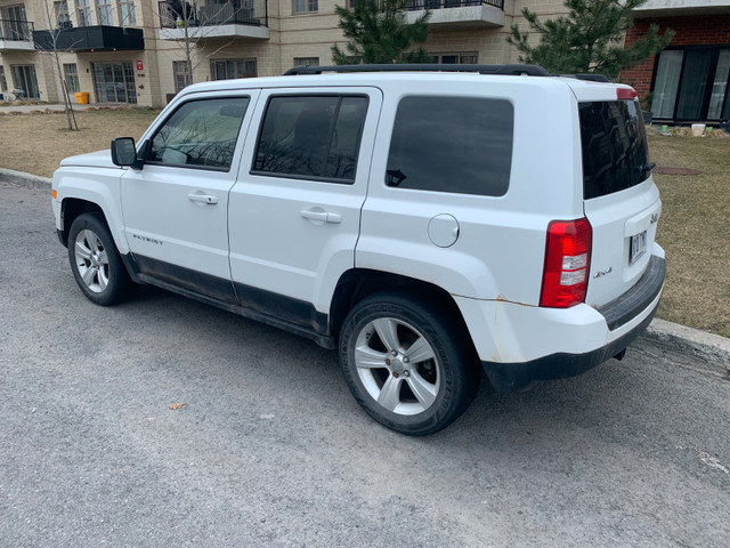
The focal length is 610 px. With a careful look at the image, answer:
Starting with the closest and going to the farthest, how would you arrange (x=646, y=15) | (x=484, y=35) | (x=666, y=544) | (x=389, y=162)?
(x=666, y=544), (x=389, y=162), (x=646, y=15), (x=484, y=35)

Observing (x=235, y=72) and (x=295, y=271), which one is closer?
(x=295, y=271)

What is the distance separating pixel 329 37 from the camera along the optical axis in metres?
23.4

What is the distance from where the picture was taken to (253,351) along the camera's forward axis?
14.3ft

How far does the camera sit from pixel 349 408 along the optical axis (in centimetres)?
362

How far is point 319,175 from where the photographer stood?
3430 millimetres

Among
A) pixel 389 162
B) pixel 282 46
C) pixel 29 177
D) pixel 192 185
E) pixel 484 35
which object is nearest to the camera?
pixel 389 162

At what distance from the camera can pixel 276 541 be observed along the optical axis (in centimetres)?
254

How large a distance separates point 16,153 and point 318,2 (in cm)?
1376

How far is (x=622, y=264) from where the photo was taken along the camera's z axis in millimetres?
3078

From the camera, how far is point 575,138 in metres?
2.69

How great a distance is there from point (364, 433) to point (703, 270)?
3.88 m

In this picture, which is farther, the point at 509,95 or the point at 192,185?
the point at 192,185

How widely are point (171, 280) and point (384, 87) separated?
2.24 meters

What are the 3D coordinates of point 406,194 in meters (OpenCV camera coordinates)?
(0.21, -0.40, 3.06)

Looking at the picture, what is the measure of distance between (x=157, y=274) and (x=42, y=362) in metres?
0.97

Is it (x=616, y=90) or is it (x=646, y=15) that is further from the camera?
(x=646, y=15)

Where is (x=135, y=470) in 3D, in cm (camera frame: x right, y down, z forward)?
(-112, 96, 298)

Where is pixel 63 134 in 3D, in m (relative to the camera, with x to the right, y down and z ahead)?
(-8.71, -4.03, 17.67)

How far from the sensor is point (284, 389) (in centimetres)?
381

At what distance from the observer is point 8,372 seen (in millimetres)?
3943

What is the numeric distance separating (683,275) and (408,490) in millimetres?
3781

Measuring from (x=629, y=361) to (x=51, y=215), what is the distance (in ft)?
24.6
